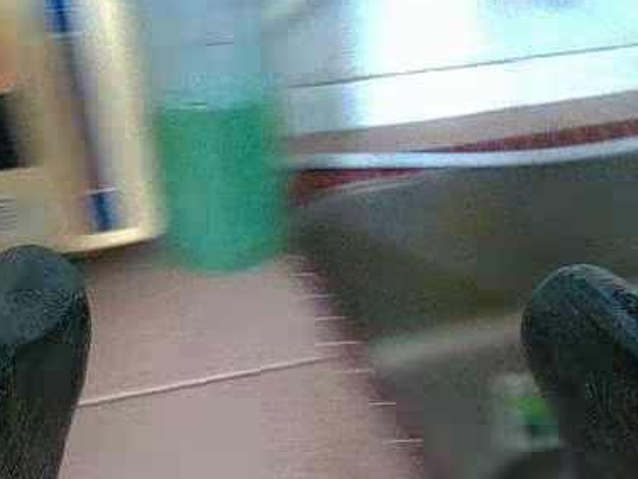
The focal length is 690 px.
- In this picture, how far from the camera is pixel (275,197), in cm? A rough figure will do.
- about 33 centimeters
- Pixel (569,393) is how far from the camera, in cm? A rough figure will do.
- about 9 centimeters
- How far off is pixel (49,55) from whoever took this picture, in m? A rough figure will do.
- about 0.27 meters
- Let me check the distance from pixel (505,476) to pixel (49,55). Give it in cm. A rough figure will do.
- about 33 centimeters
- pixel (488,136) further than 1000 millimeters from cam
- no
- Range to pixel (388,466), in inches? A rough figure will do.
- about 9 inches
